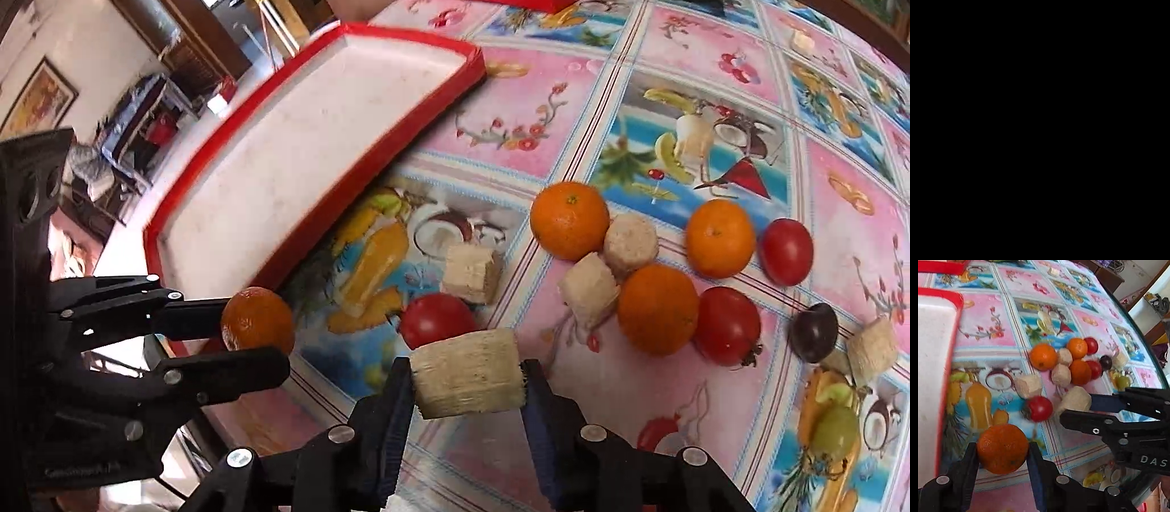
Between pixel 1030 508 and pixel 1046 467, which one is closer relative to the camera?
pixel 1046 467

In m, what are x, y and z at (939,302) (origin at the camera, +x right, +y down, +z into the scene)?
(-0.146, -0.132, 0.203)

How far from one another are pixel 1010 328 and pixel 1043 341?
0.181 feet

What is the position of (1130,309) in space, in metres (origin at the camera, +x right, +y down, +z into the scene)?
(0.817, -0.688, 1.330)

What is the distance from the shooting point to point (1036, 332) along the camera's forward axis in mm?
274

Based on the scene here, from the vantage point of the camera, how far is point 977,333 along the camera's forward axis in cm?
22.0

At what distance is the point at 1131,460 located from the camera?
0.10m

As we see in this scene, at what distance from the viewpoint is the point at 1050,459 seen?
0.593ft

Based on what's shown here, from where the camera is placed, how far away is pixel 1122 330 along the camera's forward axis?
0.48 metres

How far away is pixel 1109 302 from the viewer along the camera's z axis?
0.57 meters

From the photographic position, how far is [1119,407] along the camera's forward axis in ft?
0.57

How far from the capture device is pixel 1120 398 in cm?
17.8

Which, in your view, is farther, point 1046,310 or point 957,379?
point 1046,310

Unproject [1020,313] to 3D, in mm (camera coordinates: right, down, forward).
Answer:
(-35, -126, 282)

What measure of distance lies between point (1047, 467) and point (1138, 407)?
136mm

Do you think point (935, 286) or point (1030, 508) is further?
point (935, 286)

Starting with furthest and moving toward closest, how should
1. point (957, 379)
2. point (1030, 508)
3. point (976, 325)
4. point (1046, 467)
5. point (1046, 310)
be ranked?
point (1046, 310) > point (976, 325) > point (957, 379) > point (1030, 508) > point (1046, 467)

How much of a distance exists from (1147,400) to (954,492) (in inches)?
7.33

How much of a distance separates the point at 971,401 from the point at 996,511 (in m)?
0.12

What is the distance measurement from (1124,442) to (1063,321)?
0.903 ft

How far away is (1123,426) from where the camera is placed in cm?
12.5

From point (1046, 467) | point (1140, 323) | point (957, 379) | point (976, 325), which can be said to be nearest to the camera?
point (1046, 467)

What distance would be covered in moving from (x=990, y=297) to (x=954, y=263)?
0.12 metres
